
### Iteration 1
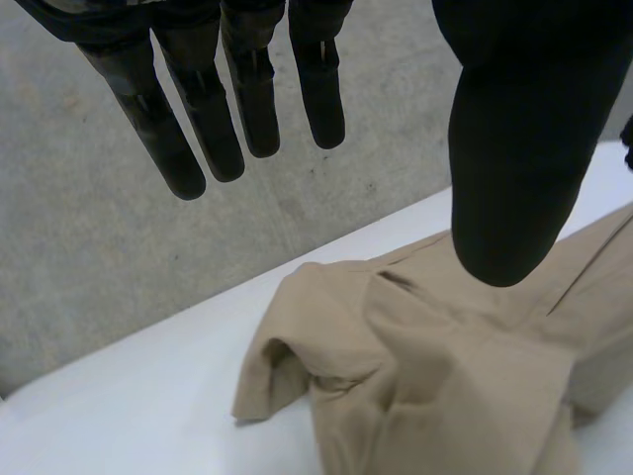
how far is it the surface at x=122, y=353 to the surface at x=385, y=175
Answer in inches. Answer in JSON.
{"result_in": 24.3}


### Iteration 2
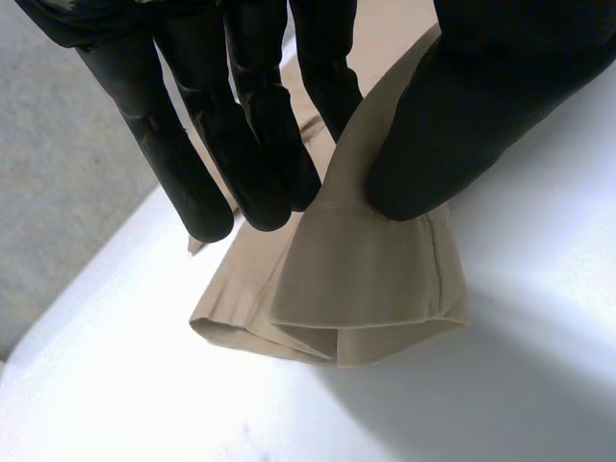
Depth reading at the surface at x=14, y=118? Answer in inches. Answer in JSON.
{"result_in": 22.5}

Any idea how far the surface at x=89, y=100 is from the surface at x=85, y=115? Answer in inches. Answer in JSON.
{"result_in": 1.0}

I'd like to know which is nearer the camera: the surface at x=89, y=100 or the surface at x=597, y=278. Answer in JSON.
{"result": "surface at x=597, y=278"}

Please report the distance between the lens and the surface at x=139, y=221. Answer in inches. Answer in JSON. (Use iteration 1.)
{"result_in": 27.5}

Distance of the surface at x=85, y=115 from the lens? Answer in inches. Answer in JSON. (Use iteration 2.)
{"result_in": 24.1}

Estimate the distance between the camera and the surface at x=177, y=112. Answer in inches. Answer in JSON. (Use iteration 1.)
{"result_in": 27.0}

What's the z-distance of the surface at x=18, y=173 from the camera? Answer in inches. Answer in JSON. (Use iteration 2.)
{"result_in": 23.2}

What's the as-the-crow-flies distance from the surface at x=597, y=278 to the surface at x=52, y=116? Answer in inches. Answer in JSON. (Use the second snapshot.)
{"result_in": 28.3}

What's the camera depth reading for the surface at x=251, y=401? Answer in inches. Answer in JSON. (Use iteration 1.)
{"result_in": 14.3}

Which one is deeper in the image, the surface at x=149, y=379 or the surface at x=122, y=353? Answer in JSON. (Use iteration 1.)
{"result": "surface at x=122, y=353"}

